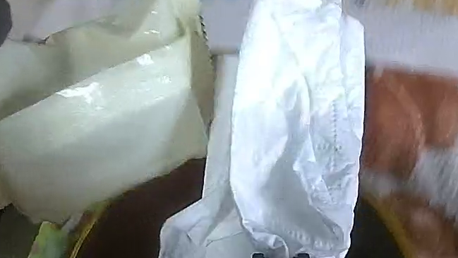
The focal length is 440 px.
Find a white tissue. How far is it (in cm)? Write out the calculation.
Location: (287, 131)
Edge pixels: (209, 144), (357, 196)
Apparent size = √((357 - 209)² + (196 - 144)²) = 157 px
Physical size ≈ 4.7 cm
Depth = focal length · physical size / apparent size = 440 · 4.7 / 157 = 13.2 cm
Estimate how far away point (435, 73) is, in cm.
23.5
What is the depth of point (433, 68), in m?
0.235
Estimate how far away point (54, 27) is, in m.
0.315
